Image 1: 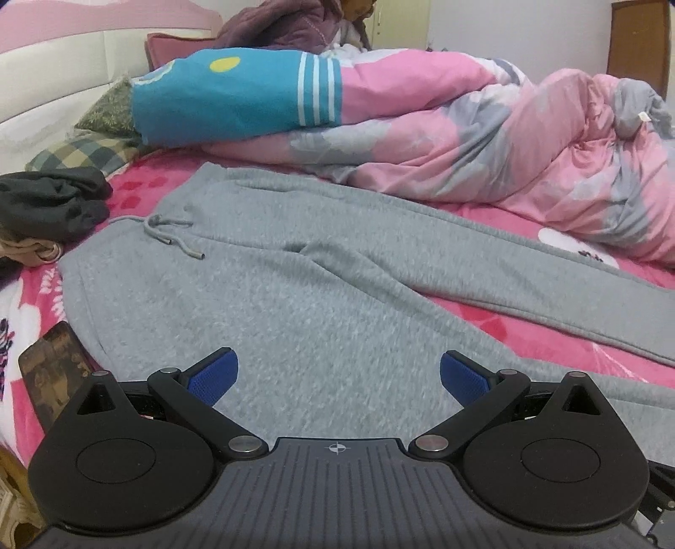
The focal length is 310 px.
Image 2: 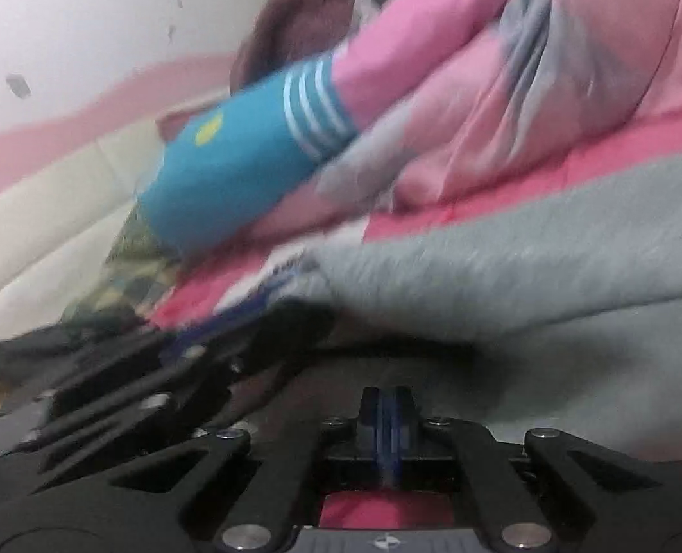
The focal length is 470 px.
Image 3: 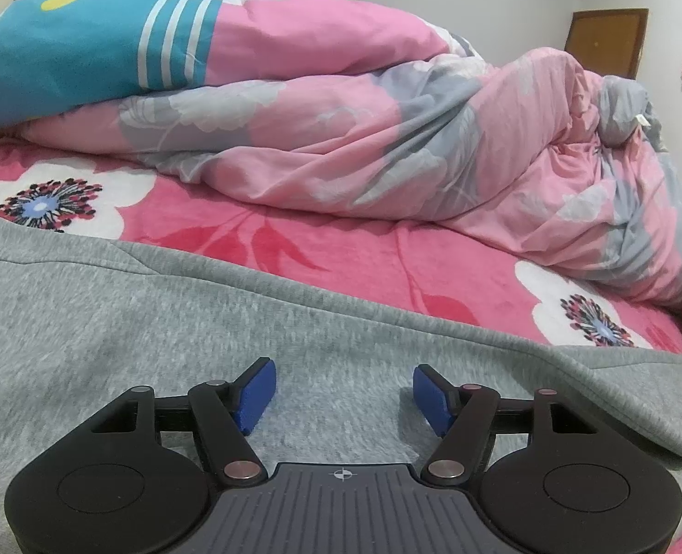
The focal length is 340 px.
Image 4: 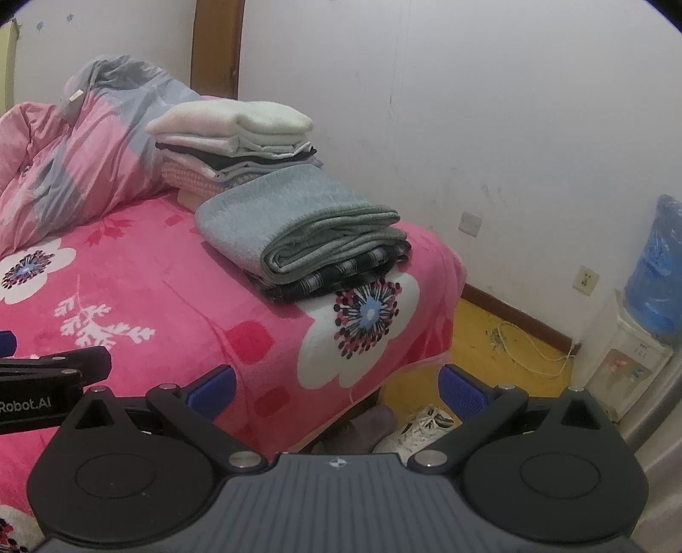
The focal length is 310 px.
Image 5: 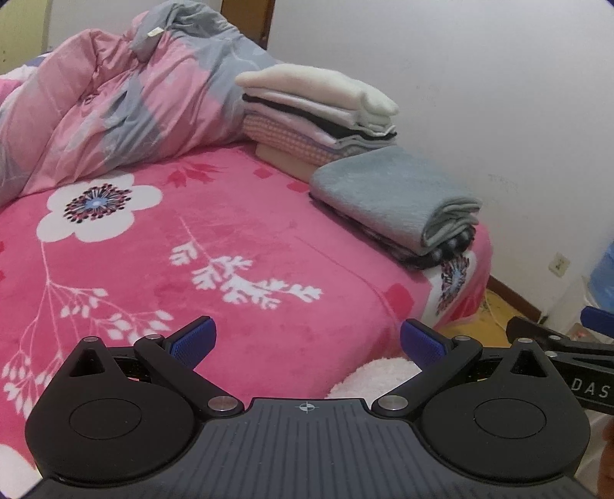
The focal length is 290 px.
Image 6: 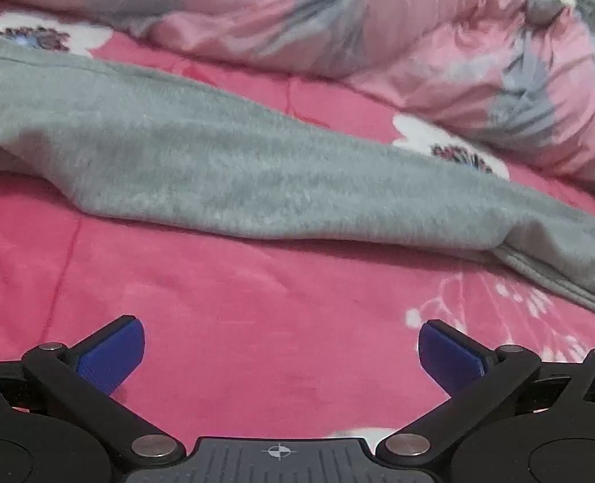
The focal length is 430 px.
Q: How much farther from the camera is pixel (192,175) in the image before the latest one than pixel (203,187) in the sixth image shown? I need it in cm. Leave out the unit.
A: 24.6
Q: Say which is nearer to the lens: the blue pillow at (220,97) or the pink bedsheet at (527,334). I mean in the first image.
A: pink bedsheet
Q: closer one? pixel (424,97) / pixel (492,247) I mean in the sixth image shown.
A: pixel (492,247)
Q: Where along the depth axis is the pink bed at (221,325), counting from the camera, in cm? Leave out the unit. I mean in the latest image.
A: 20.8
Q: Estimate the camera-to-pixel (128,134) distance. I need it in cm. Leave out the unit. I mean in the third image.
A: 29.1
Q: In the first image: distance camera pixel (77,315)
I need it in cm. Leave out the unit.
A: 22.3
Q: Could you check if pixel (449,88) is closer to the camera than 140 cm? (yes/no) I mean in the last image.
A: yes
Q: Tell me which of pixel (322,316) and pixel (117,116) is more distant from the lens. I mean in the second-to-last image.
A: pixel (117,116)
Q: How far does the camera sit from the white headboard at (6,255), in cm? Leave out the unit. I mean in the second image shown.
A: 89.9
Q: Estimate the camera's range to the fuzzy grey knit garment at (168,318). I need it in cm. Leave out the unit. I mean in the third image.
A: 16.1
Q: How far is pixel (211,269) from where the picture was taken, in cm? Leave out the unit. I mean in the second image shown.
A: 86.0
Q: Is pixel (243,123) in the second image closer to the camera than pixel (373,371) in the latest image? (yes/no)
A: no
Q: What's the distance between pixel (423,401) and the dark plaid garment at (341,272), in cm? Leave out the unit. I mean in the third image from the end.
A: 63.9
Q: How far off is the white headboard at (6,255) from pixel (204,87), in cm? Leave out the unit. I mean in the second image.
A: 86.3
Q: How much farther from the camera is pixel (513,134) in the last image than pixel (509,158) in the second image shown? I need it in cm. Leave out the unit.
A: 14.2
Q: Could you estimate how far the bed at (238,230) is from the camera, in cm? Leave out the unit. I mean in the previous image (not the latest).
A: 39.2
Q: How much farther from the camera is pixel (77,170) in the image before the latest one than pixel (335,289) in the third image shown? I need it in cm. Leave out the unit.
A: 17.2
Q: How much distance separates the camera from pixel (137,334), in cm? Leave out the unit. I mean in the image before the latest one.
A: 22.7
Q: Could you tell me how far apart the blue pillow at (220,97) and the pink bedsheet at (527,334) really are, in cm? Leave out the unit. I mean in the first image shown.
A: 59.1
